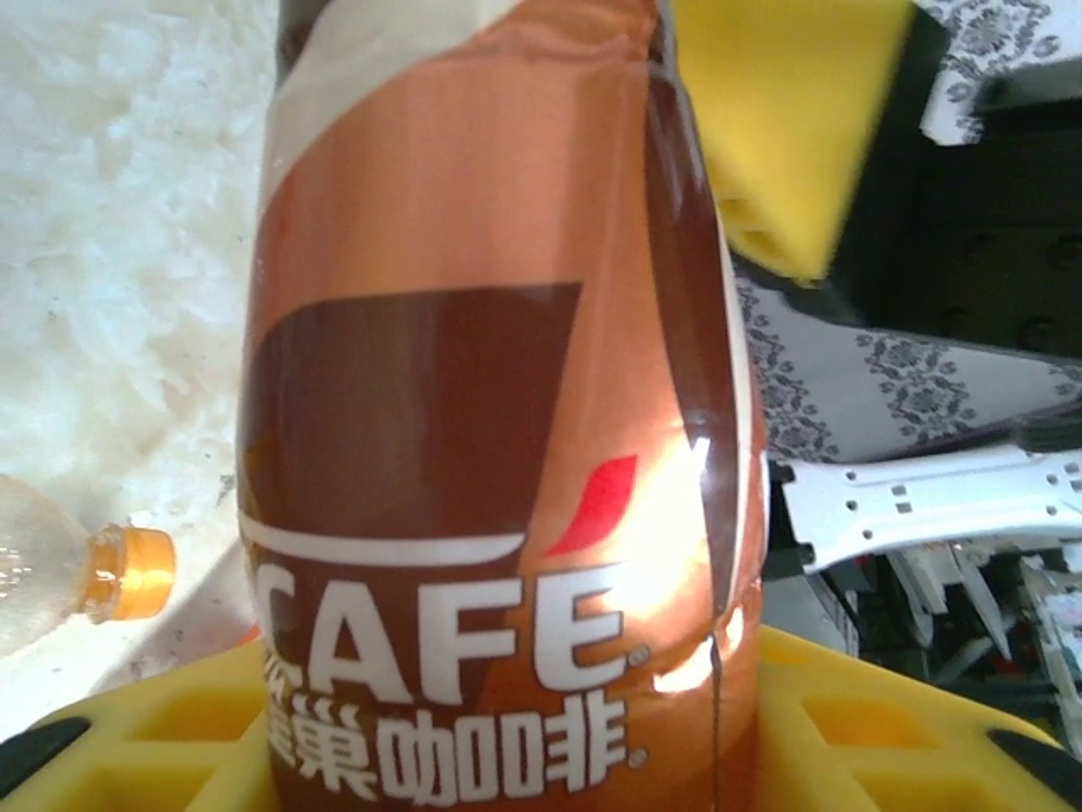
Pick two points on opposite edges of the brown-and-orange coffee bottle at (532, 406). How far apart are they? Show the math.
Actual span: about 4.5 cm
Edge pixels: (242, 406), (754, 406)
Apparent span = 754 - 242 = 512 px
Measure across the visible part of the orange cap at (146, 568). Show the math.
Actual span: about 2.8 cm
Edge pixels: (140, 617), (152, 530)
Apparent span = sqrt((152 - 140)^2 + (617 - 530)^2) = 88 px
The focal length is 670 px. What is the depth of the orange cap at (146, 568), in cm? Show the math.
Distance = focal length * actual span / apparent span = 670 * 2.8 / 88 = 21.3 cm
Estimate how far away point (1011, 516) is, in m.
0.375
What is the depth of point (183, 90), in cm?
33.5
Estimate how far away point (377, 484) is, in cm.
5.1
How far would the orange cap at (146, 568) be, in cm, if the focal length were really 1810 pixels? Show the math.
Distance = focal length * actual span / apparent span = 1810 * 2.8 / 88 = 57.6 cm
